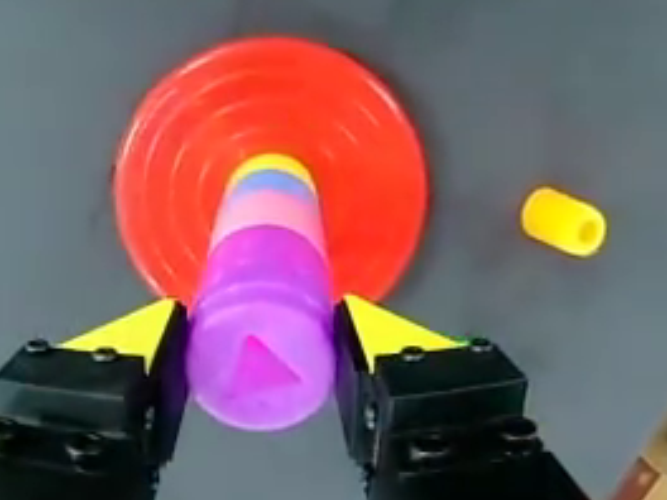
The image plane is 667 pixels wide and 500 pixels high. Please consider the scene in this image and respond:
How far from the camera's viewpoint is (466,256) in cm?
32.4

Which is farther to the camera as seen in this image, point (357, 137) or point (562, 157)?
point (562, 157)

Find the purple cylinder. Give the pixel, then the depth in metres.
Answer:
[261,281], 0.116 metres

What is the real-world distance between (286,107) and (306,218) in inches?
4.13

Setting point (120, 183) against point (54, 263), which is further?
point (54, 263)

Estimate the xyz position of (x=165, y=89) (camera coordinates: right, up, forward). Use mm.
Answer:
(-85, 79, 251)

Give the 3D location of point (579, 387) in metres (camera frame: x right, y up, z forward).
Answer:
(0.183, -0.113, 0.365)

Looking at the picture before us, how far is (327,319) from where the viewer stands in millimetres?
120

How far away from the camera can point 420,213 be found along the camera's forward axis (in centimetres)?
28.7

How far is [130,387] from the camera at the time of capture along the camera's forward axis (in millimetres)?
84

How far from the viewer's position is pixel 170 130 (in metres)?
0.256

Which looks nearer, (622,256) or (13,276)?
(13,276)

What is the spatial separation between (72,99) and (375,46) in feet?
0.582

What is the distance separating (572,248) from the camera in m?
0.284

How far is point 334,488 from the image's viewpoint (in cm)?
36.6

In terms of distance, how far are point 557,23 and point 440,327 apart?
0.661ft

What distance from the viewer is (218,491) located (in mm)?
359

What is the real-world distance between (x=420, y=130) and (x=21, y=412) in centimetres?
26.1
